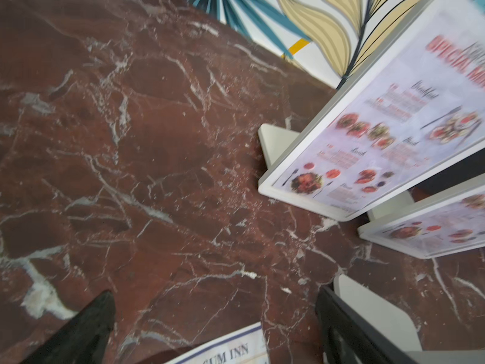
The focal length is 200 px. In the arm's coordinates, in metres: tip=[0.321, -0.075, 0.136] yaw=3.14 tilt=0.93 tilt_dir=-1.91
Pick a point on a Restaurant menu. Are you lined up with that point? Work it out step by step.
Restaurant menu: at (431, 106)
Spot straight below the gripper: (164, 282)
Gap right in the picture ≈ 0.191 m
Gap up in the picture ≈ 0.135 m
Picture right, in the arm's axes = (cos(yaw), sin(yaw)) = (cos(3.14), sin(3.14)) = (-1.000, 0.002)
Picture up, in the arm's axes = (-sin(yaw), cos(yaw)) = (-0.002, -1.000)
Move = gap right × picture right + gap up × picture up = 0.191 × (-1.000, 0.002) + 0.135 × (-0.002, -1.000) = (-0.191, -0.135) m
Target = tip + move = (0.321, -0.075) + (-0.191, -0.135) = (0.130, -0.210) m
Length of the move = √((-0.191)² + (-0.135)²) = 0.234 m
Lined up (within 0.02 m)? 0.234 ≥ 0.02, so no
